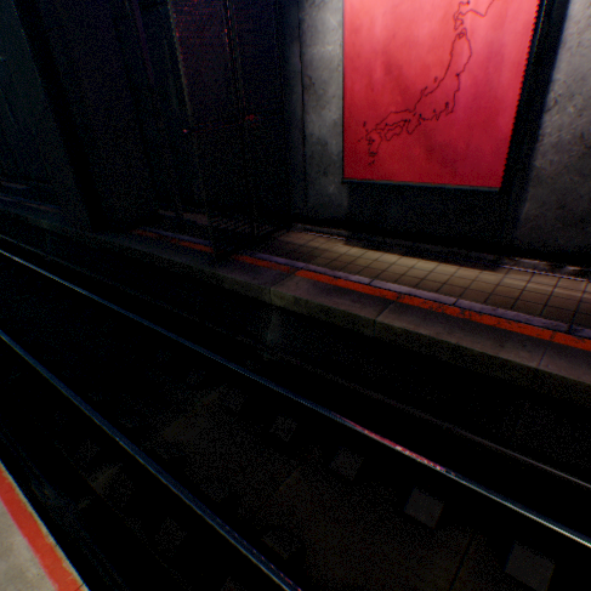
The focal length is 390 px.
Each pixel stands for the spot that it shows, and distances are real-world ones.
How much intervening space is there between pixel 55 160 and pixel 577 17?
35.8ft

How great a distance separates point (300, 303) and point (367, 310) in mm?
1154

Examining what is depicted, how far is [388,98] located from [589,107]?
2616mm

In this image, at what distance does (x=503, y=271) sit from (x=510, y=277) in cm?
24

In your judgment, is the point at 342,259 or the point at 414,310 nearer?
the point at 414,310

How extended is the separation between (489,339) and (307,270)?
334 cm

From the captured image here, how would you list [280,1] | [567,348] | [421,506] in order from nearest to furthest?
[421,506], [567,348], [280,1]

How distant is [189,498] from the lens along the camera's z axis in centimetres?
416

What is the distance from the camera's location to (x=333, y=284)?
6.79 meters

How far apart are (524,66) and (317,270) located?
3.96 meters

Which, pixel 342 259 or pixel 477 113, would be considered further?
pixel 342 259

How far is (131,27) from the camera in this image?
10.2 m

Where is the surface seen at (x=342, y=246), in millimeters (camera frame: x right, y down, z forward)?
(947, -970, 8270)

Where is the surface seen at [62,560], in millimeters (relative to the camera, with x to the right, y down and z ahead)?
(-1856, 2110, 2792)

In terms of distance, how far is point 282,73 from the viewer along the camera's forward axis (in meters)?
8.22

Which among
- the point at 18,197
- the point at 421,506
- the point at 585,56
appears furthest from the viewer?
the point at 18,197

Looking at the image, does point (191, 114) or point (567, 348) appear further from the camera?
point (191, 114)

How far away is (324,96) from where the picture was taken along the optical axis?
789 centimetres

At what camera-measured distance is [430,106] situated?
20.3 feet

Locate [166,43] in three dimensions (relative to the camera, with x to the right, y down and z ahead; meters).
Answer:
(-3.18, -6.11, 9.75)

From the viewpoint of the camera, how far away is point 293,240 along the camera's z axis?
881 cm

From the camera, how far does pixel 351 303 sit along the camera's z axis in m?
6.16

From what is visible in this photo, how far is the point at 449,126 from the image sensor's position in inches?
242
